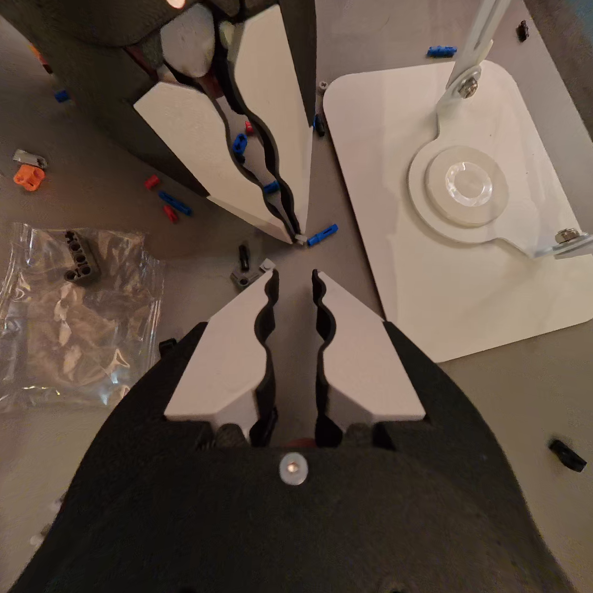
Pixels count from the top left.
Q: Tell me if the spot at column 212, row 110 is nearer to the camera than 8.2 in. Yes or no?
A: yes
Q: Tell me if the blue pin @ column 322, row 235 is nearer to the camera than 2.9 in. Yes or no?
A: no
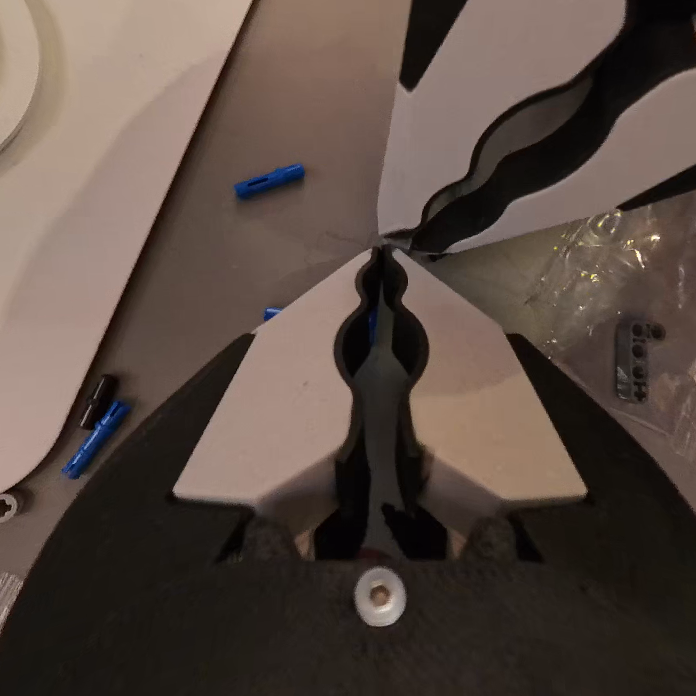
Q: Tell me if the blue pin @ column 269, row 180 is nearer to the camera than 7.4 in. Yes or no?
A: yes
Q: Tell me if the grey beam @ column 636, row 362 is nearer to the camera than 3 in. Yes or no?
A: no
